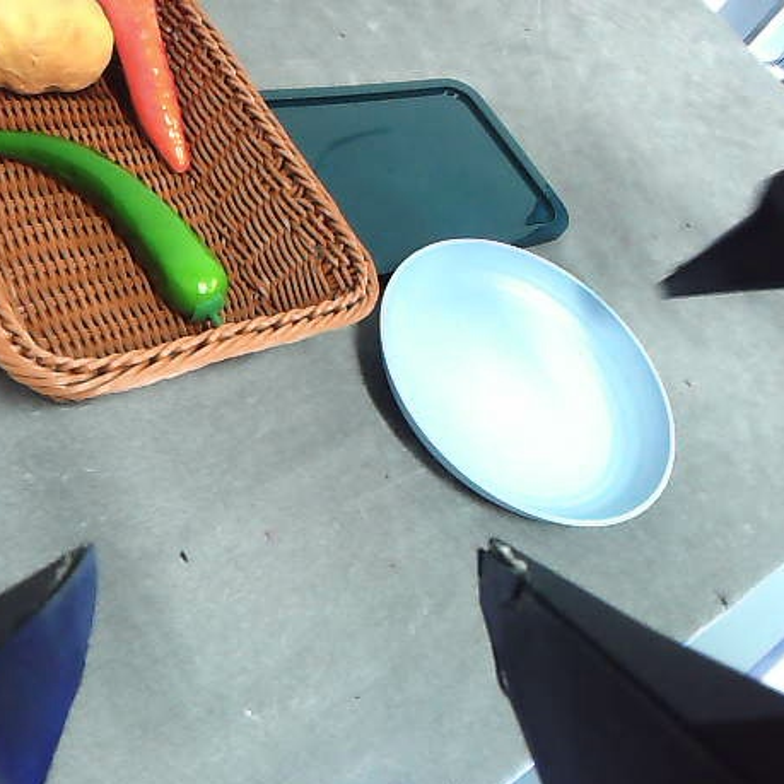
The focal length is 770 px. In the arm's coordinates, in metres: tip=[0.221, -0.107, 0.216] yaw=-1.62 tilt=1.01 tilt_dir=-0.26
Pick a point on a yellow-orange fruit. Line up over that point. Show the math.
Yellow-orange fruit: pixel (19, 41)
Going straight down, the gripper lands at: (119, 782)
Offset right in the image ≈ -0.101 m
Offset up in the image ≈ 0.324 m
Image right, in the arm's axes = (cos(yaw), sin(yaw)) = (cos(-1.62), sin(-1.62)) = (-0.049, -0.999)
Image up, in the arm's axes = (-sin(yaw), cos(yaw)) = (0.999, -0.049)
Move = offset right × image right + offset up × image up = -0.101 × (-0.049, -0.999) + 0.324 × (0.999, -0.049) = (0.329, 0.085) m
Goal = tip + move = (0.221, -0.107) + (0.329, 0.085) = (0.550, -0.022) m
Length of the move = √(0.329² + 0.085²) = 0.340 m
Lined up before moving (within 0.02 m)? 0.340 ≥ 0.02, so no
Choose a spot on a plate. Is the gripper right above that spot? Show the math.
Plate: pixel (526, 385)
Going straight down, the gripper lands at: (119, 782)
Offset right in the image ≈ 0.219 m
Offset up in the image ≈ 0.234 m
Image right, in the arm's axes = (cos(yaw), sin(yaw)) = (cos(-1.62), sin(-1.62)) = (-0.049, -0.999)
Image up, in the arm's axes = (-sin(yaw), cos(yaw)) = (0.999, -0.049)
Move = offset right × image right + offset up × image up = 0.219 × (-0.049, -0.999) + 0.234 × (0.999, -0.049) = (0.223, -0.230) m
Goal = tip + move = (0.221, -0.107) + (0.223, -0.230) = (0.444, -0.337) m
Length of the move = √(0.223² + (-0.230)²) = 0.320 m
Lined up (within 0.02 m)? 0.320 ≥ 0.02, so no
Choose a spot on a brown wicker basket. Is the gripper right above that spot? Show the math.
Brown wicker basket: pixel (58, 366)
Going straight down, the gripper lands at: (119, 782)
Offset right in the image ≈ -0.051 m
Offset up in the image ≈ 0.134 m
Image right, in the arm's axes = (cos(yaw), sin(yaw)) = (cos(-1.62), sin(-1.62)) = (-0.049, -0.999)
Image up, in the arm's axes = (-sin(yaw), cos(yaw)) = (0.999, -0.049)
Move = offset right × image right + offset up × image up = -0.051 × (-0.049, -0.999) + 0.134 × (0.999, -0.049) = (0.136, 0.044) m
Goal = tip + move = (0.221, -0.107) + (0.136, 0.044) = (0.357, -0.063) m
Length of the move = √(0.136² + 0.044²) = 0.143 m
Lined up (within 0.02 m)? 0.143 ≥ 0.02, so no
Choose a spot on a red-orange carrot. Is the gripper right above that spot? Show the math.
Red-orange carrot: pixel (146, 77)
Going straight down, the gripper lands at: (119, 782)
Offset right in the image ≈ -0.037 m (as if seen from straight overhead; perspective puts the point's pixel right of the landing spot)
Offset up in the image ≈ 0.345 m
Image right, in the arm's axes = (cos(yaw), sin(yaw)) = (cos(-1.62), sin(-1.62)) = (-0.049, -0.999)
Image up, in the arm's axes = (-sin(yaw), cos(yaw)) = (0.999, -0.049)
Move = offset right × image right + offset up × image up = -0.037 × (-0.049, -0.999) + 0.345 × (0.999, -0.049) = (0.346, 0.020) m
Goal = tip + move = (0.221, -0.107) + (0.346, 0.020) = (0.567, -0.087) m
Length of the move = √(0.346² + 0.020²) = 0.347 m
Lined up (within 0.02 m)? 0.347 ≥ 0.02, so no
